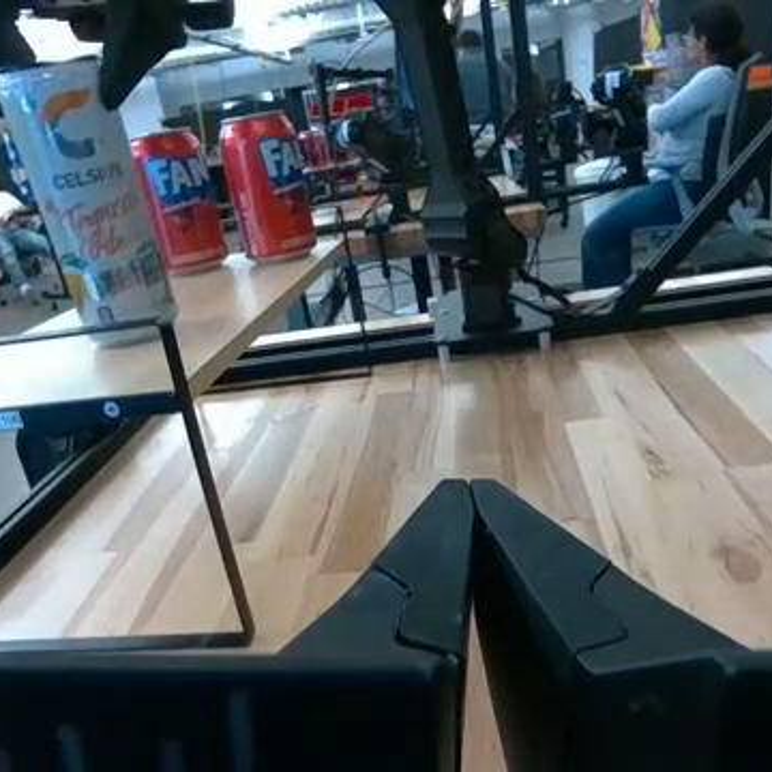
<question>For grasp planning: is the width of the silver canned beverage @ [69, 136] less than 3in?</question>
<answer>Yes.</answer>
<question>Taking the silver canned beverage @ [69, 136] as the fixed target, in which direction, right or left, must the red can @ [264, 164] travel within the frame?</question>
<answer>Left.</answer>
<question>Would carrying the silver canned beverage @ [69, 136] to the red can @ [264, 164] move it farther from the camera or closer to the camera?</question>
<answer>Farther.</answer>
